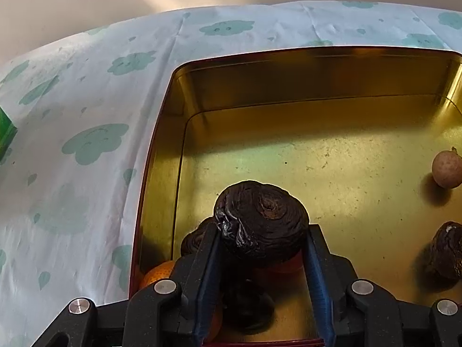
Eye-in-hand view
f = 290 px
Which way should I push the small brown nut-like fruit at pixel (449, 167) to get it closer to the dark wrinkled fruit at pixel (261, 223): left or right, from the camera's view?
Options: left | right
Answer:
left
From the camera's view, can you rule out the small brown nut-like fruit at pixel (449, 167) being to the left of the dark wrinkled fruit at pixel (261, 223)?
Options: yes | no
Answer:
yes
